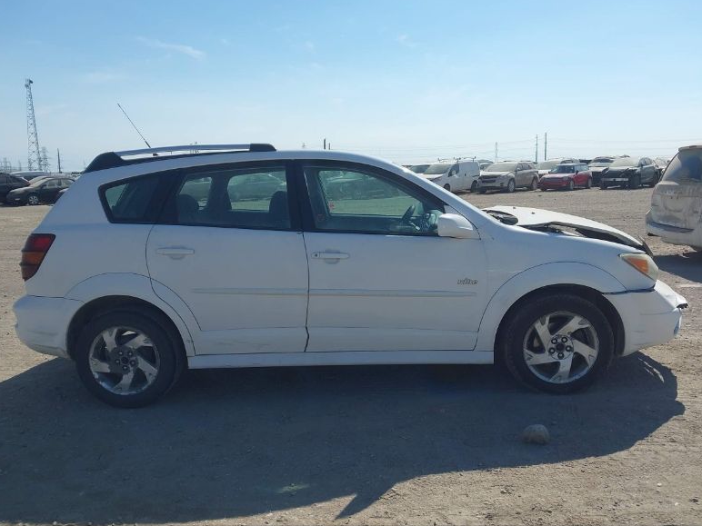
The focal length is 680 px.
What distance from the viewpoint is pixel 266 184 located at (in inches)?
194

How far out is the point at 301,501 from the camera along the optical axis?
11.8 feet

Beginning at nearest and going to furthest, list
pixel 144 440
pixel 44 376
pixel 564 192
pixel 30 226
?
1. pixel 144 440
2. pixel 44 376
3. pixel 30 226
4. pixel 564 192

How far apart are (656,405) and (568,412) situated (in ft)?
2.10

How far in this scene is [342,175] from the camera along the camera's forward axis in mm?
4953

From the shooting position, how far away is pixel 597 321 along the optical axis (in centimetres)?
485

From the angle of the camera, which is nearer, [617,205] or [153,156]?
[153,156]

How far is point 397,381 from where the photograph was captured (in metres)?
5.37

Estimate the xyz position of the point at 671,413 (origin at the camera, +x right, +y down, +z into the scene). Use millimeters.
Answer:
(2142, 1008, 4596)

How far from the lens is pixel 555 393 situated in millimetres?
4918

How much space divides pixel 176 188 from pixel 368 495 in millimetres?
2571

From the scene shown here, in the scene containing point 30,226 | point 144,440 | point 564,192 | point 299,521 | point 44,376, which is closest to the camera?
point 299,521

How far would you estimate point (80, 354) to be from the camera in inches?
190

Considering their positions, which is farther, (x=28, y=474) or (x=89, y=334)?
(x=89, y=334)

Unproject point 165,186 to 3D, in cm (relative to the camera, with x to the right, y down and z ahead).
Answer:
(-134, -55, 492)

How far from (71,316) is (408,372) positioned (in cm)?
261

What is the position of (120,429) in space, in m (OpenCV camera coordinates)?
(-1.54, 1.11, 4.55)

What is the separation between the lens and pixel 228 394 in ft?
17.0

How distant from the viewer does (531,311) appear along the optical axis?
4.82m

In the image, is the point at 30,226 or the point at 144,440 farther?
the point at 30,226

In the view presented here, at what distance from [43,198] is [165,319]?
3076 centimetres

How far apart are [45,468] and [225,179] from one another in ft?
7.28

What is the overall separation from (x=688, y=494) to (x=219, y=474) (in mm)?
2527
